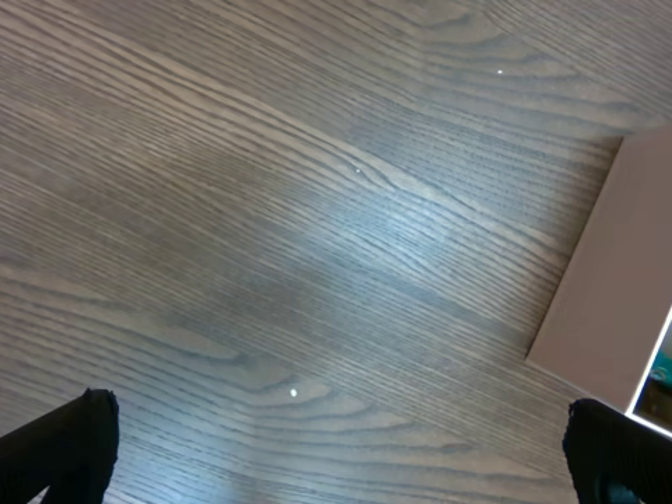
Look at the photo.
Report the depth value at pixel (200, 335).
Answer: Approx. 31.0 centimeters
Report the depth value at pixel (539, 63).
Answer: Approx. 32.5 centimeters
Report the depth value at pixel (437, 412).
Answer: Approx. 32.8 centimeters
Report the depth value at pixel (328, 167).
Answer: Approx. 31.3 centimeters
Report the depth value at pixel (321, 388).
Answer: Approx. 31.9 centimeters
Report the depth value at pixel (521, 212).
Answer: Approx. 32.8 centimeters
